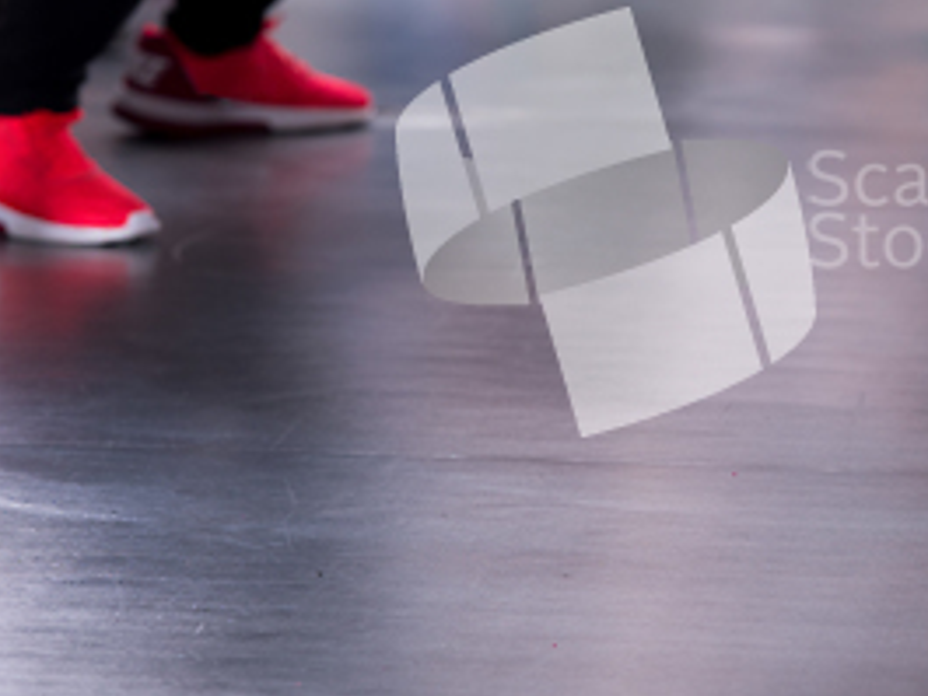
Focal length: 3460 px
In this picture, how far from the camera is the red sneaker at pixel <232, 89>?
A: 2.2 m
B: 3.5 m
B: 3.5 m
